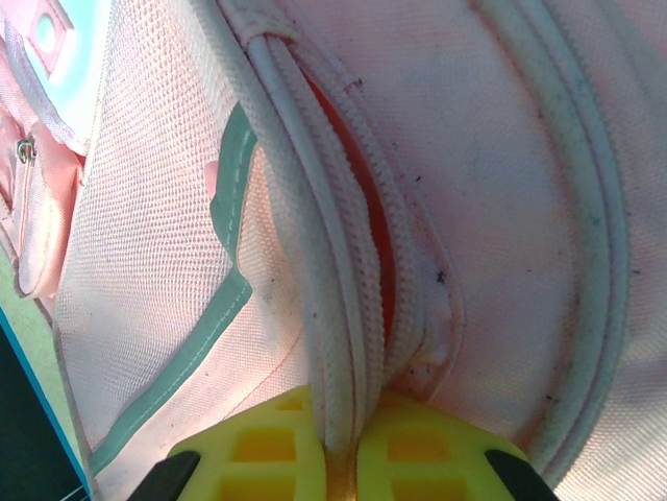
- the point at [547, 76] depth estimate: 7 cm
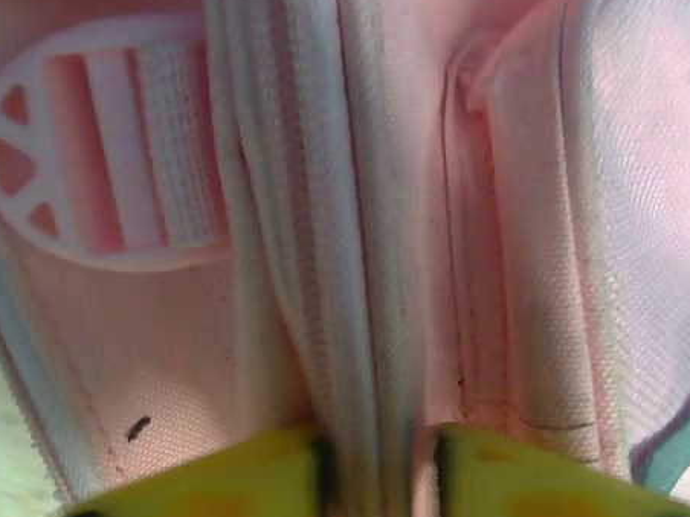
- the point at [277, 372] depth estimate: 9 cm
